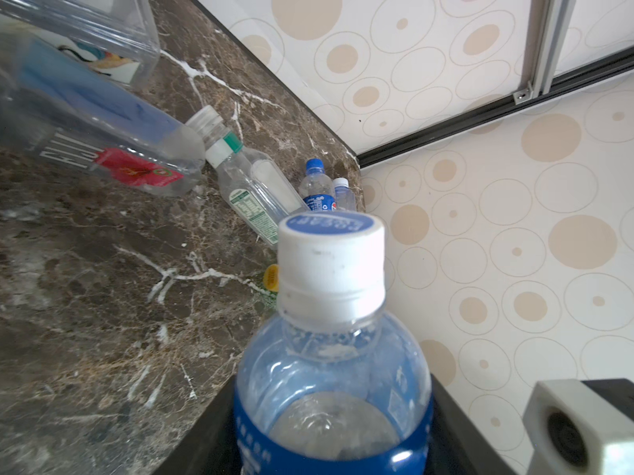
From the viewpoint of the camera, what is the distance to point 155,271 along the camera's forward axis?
23.9 cm

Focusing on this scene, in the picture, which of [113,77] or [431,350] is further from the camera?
[431,350]

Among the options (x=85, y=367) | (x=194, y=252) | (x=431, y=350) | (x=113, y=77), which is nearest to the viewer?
(x=85, y=367)

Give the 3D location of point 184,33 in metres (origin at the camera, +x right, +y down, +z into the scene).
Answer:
(-0.152, -0.221, 0.315)

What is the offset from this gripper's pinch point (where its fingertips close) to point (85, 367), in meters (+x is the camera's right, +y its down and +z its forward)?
(-0.161, 0.031, 0.095)

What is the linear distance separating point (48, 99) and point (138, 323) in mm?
151

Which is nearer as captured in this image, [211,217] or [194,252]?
[194,252]

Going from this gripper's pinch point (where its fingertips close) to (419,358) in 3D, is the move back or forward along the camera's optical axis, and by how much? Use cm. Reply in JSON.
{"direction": "back", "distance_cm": 1.8}

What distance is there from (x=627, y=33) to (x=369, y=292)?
771mm

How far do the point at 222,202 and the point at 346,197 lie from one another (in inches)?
9.94

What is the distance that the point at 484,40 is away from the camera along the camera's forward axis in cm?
46.2

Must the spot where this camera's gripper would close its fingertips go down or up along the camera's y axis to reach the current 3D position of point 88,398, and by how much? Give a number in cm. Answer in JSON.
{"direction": "down", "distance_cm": 5.1}

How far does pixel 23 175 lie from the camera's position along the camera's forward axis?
0.183 m

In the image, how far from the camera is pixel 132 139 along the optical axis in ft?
0.617

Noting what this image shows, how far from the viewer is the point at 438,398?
0.069 m

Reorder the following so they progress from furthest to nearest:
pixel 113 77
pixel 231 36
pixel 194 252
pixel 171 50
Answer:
1. pixel 231 36
2. pixel 171 50
3. pixel 194 252
4. pixel 113 77

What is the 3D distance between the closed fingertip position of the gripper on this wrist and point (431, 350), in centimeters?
65.8

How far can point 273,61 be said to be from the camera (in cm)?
47.4

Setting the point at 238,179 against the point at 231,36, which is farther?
the point at 231,36

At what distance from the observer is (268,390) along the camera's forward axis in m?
0.067

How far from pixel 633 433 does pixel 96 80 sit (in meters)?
0.320

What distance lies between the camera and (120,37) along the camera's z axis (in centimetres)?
19.3

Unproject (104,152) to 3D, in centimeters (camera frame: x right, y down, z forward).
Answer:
(-13.9, -5.3, 18.2)

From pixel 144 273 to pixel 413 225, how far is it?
2.072 ft

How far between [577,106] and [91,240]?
84.7 centimetres

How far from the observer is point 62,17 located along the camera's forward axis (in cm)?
17.3

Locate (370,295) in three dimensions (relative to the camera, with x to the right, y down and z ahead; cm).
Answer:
(1.4, 1.4, 6.8)
